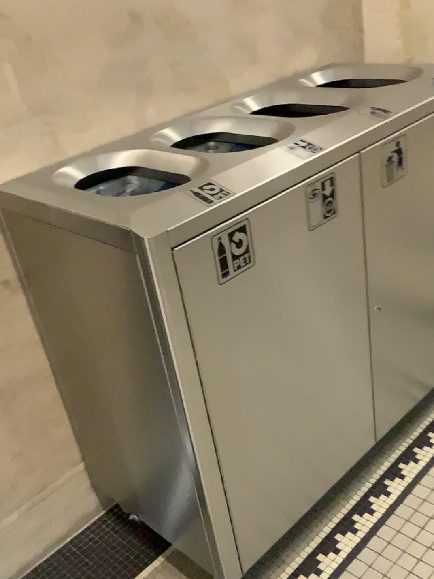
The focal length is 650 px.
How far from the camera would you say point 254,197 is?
122 centimetres

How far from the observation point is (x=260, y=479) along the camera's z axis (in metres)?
1.46

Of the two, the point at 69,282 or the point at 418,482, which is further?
the point at 418,482

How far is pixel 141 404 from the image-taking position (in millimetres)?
1363

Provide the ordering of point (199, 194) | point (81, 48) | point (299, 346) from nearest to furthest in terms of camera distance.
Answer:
1. point (199, 194)
2. point (299, 346)
3. point (81, 48)

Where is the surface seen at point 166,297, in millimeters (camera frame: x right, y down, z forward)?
(-88, 14, 1124)

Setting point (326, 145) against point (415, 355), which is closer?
point (326, 145)

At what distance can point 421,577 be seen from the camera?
1.54 metres

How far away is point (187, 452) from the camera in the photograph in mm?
1301

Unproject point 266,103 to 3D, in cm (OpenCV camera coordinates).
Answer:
(14, -52, 182)

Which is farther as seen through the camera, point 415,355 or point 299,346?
point 415,355

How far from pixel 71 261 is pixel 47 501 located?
811mm

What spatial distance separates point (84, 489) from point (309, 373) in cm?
80

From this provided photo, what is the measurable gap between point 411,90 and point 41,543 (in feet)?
5.22

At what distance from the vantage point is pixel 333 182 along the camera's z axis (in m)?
1.37

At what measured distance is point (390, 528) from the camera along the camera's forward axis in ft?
5.52

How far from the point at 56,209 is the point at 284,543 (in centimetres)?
107

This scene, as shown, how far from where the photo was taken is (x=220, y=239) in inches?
46.6

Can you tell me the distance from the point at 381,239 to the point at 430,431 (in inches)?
29.1

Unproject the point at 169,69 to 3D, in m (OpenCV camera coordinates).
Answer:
(-0.13, -0.58, 1.73)

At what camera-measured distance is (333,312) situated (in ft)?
4.90

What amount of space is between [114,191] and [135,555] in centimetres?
98

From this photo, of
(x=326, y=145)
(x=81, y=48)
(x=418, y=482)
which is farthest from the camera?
(x=418, y=482)
